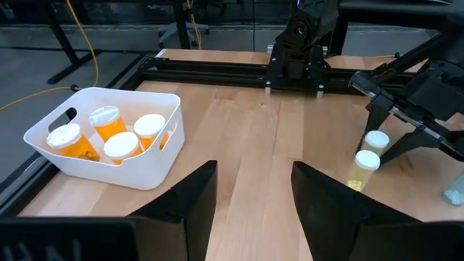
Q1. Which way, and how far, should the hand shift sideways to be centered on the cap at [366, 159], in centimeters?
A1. For the cap at [366, 159]: 15.0 cm to the right.

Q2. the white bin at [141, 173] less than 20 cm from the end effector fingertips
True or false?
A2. False

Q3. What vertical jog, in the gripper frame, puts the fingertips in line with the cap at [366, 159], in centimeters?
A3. In the gripper frame, the vertical correction needed to align with the cap at [366, 159] is 7.1 cm down.

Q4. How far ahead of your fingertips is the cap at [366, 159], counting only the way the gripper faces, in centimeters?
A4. 15.9 cm forward.

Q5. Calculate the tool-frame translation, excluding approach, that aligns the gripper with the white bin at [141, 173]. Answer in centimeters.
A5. To line the gripper up with the white bin at [141, 173] in its own frame, it should move 13.5 cm to the left and 10.2 cm down.

